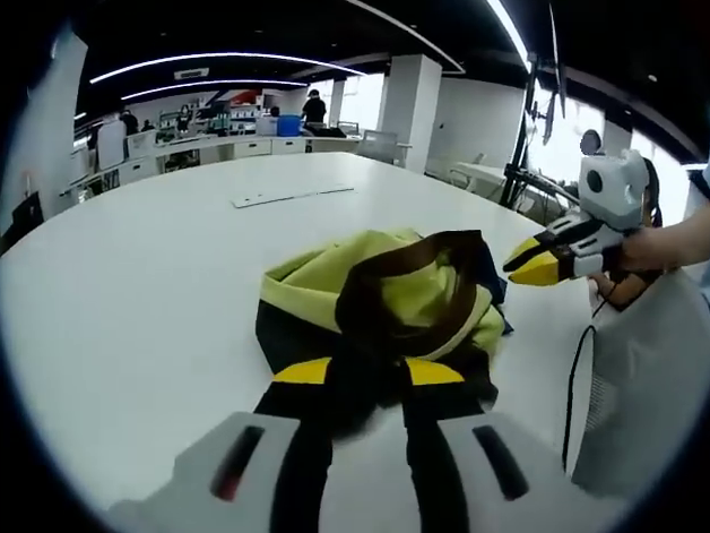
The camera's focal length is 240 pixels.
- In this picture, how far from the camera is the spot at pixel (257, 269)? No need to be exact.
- ~25 centimetres.
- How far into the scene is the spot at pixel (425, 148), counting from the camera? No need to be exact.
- ~416 centimetres.
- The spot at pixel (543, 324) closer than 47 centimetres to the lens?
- Yes.
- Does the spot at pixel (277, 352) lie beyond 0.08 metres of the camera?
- Yes.
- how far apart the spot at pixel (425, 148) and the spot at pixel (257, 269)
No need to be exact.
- ~479 centimetres.
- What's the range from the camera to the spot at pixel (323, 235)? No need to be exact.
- ~33 centimetres.
